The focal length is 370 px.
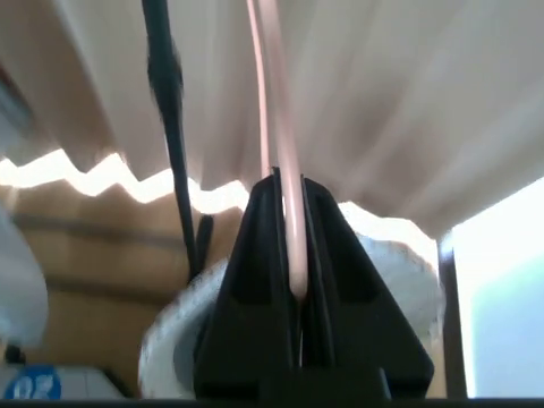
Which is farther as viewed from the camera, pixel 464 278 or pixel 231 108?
pixel 464 278

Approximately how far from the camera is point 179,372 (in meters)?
0.64

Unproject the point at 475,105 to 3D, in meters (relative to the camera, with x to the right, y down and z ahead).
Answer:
(0.384, -0.185, 0.700)

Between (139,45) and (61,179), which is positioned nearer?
(139,45)

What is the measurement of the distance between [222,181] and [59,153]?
0.46 m

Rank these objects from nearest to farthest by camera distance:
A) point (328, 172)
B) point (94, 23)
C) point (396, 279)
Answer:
point (94, 23), point (396, 279), point (328, 172)

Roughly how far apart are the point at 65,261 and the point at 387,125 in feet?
2.92

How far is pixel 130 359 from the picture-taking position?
92.1 centimetres

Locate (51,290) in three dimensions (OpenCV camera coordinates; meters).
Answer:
(-0.583, 0.230, 0.948)

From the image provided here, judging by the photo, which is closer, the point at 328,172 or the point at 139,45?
the point at 139,45

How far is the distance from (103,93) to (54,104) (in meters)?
0.13

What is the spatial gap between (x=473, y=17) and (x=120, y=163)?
2.899 ft

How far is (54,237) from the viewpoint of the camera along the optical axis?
0.99 meters

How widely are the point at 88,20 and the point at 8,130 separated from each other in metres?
0.43

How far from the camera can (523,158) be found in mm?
784

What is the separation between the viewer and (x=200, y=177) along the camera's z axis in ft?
3.46

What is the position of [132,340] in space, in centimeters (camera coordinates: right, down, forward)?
(-36.3, 35.5, 93.9)

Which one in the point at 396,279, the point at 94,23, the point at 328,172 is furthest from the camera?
the point at 328,172

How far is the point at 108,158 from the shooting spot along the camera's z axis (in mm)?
996

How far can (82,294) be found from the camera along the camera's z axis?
3.133 feet

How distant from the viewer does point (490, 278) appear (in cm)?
92.1

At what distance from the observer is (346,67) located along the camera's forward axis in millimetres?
641

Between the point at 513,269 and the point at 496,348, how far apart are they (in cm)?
19.1
